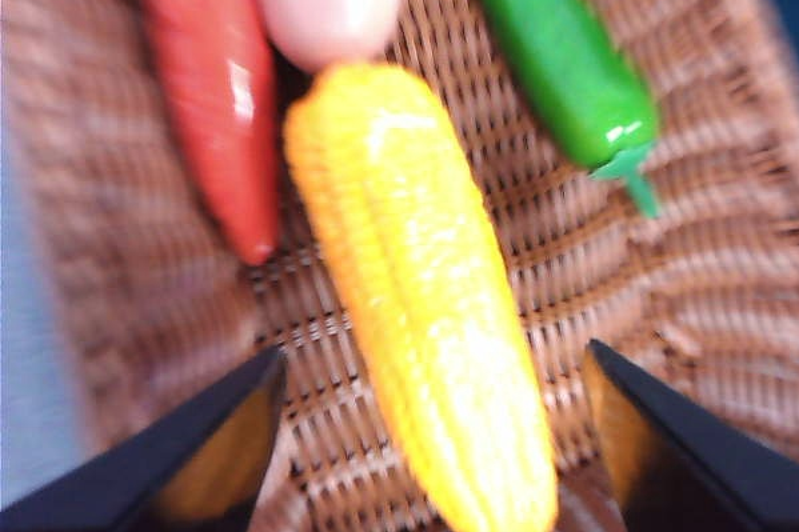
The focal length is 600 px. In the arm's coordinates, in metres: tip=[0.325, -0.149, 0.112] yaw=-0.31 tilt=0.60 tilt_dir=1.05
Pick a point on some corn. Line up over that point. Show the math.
Corn: pixel (420, 308)
Going straight down, the gripper lands at: (424, 358)
Offset right in the picture ~ -0.001 m
Offset up in the picture ~ 0.012 m
Picture right, in the arm's axes = (cos(yaw), sin(yaw)) = (cos(-0.31), sin(-0.31)) = (0.952, -0.305)
Picture up, in the arm's axes = (-sin(yaw), cos(yaw)) = (0.305, 0.952)
Move = offset right * picture right + offset up * picture up = -0.001 * (0.952, -0.305) + 0.012 * (0.305, 0.952) = (0.003, 0.012) m
New position = tip + move = (0.325, -0.149) + (0.003, 0.012) = (0.328, -0.137) m
Distance to move = sqrt(0.003**2 + 0.012**2) = 0.012 m
Lined up to begin with (within 0.02 m)? 0.012 < 0.02, so yes
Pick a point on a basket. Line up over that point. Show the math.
Basket: pixel (692, 294)
Going straight down, the gripper lands at: (424, 358)
Offset right in the picture ~ 0.094 m
Offset up in the picture ~ 0.019 m
Picture right, in the arm's axes = (cos(yaw), sin(yaw)) = (cos(-0.31), sin(-0.31)) = (0.952, -0.305)
Picture up, in the arm's axes = (-sin(yaw), cos(yaw)) = (0.305, 0.952)
Move = offset right * picture right + offset up * picture up = 0.094 * (0.952, -0.305) + 0.019 * (0.305, 0.952) = (0.095, -0.011) m
New position = tip + move = (0.325, -0.149) + (0.095, -0.011) = (0.420, -0.160) m
Distance to move = sqrt(0.095**2 + (-0.011)**2) = 0.096 m
Lined up to begin with (within 0.02 m)? 0.096 >= 0.02, so no
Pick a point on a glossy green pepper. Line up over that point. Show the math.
Glossy green pepper: pixel (554, 34)
Going straight down, the gripper lands at: (424, 358)
Offset right in the picture ~ 0.043 m
Offset up in the picture ~ 0.099 m
Picture right, in the arm's axes = (cos(yaw), sin(yaw)) = (cos(-0.31), sin(-0.31)) = (0.952, -0.305)
Picture up, in the arm's axes = (-sin(yaw), cos(yaw)) = (0.305, 0.952)
Move = offset right * picture right + offset up * picture up = 0.043 * (0.952, -0.305) + 0.099 * (0.305, 0.952) = (0.071, 0.081) m
New position = tip + move = (0.325, -0.149) + (0.071, 0.081) = (0.396, -0.068) m
Distance to move = sqrt(0.071**2 + 0.081**2) = 0.108 m
Lined up to begin with (within 0.02 m)? 0.108 >= 0.02, so no
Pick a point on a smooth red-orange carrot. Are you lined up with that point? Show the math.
Smooth red-orange carrot: pixel (208, 67)
Going straight down, the gripper lands at: (424, 358)
Offset right in the picture ~ -0.059 m
Offset up in the picture ~ 0.079 m
Picture right, in the arm's axes = (cos(yaw), sin(yaw)) = (cos(-0.31), sin(-0.31)) = (0.952, -0.305)
Picture up, in the arm's axes = (-sin(yaw), cos(yaw)) = (0.305, 0.952)
Move = offset right * picture right + offset up * picture up = -0.059 * (0.952, -0.305) + 0.079 * (0.305, 0.952) = (-0.032, 0.093) m
New position = tip + move = (0.325, -0.149) + (-0.032, 0.093) = (0.293, -0.056) m
Distance to move = sqrt((-0.032)**2 + 0.093**2) = 0.098 m
Lined up (within 0.02 m)? 0.098 >= 0.02, so no
